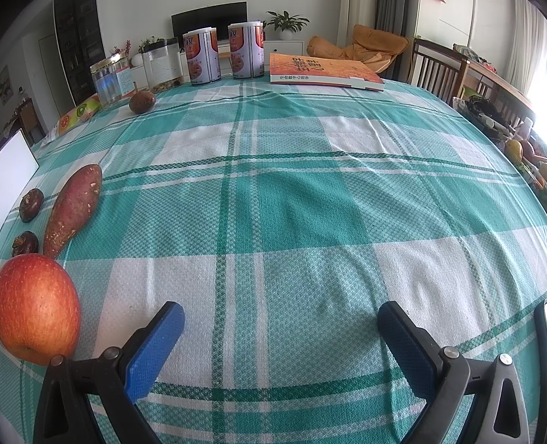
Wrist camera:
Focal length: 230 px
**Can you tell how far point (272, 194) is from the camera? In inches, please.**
6.3

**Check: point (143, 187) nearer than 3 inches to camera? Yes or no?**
No.

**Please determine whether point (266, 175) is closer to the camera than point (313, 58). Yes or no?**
Yes.

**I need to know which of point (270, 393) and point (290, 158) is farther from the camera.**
point (290, 158)

